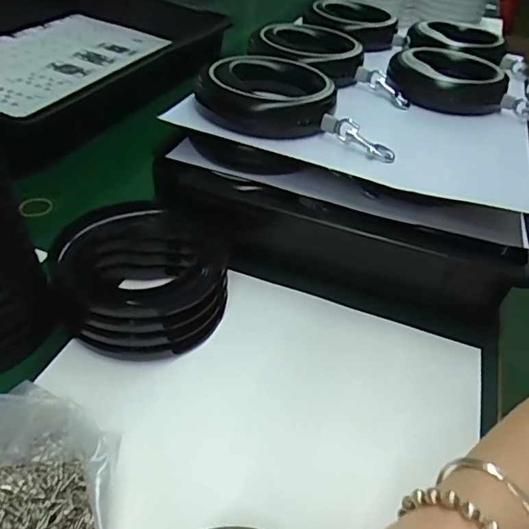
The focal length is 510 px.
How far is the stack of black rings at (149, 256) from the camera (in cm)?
41.4
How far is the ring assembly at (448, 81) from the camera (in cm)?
58.3
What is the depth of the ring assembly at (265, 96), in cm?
48.8
